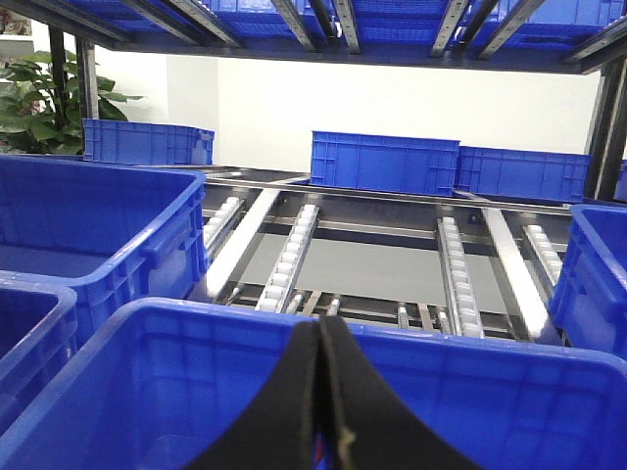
> Now find how far pixel (x=199, y=256) is from pixel (x=307, y=355). Report lengths in cm.
67.1
> Compute the depth of pixel (x=124, y=416) in camera coordinates. Report lengths in cm.
42.8
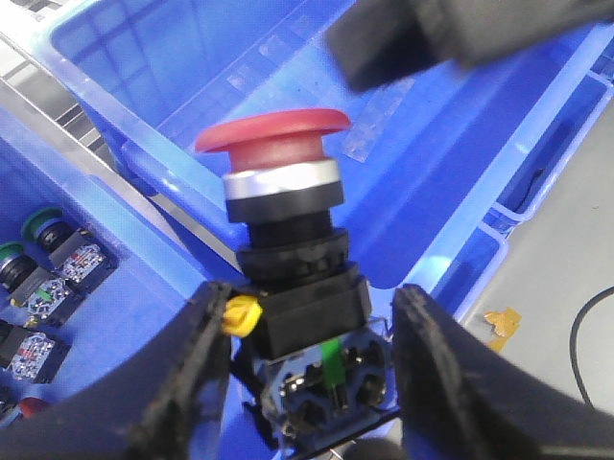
> Now find how far pixel (x=523, y=358) is from pixel (x=570, y=310). Report lengths in cm.
18.5
> Compute the depth of pixel (x=198, y=434) in camera coordinates. Report lengths in cm.
8.7
